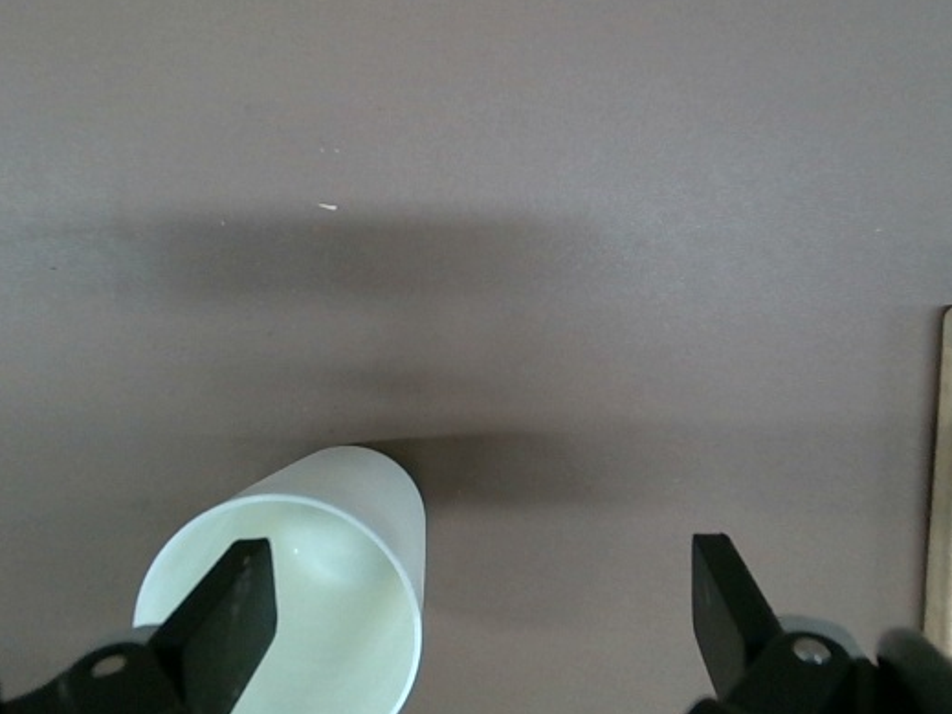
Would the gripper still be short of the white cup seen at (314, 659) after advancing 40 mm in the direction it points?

yes

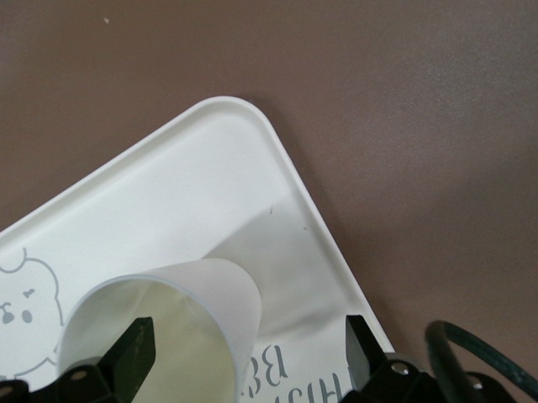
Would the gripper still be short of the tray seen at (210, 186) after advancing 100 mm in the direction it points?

no

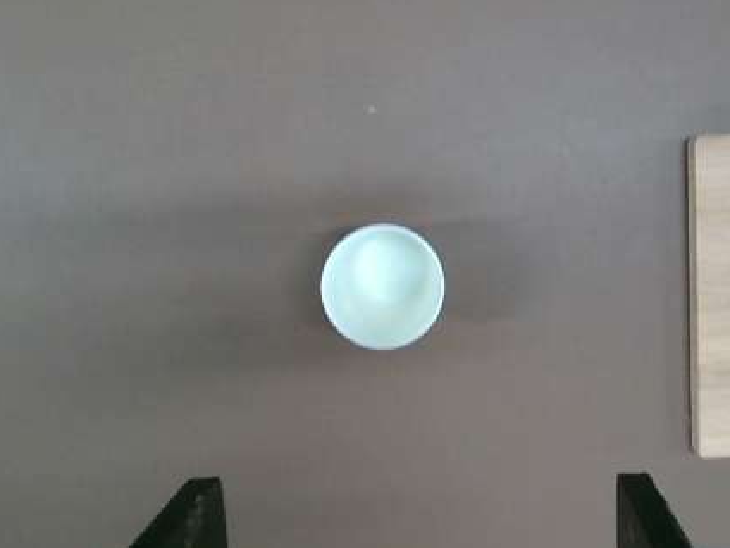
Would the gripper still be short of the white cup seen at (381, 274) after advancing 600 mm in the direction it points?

no

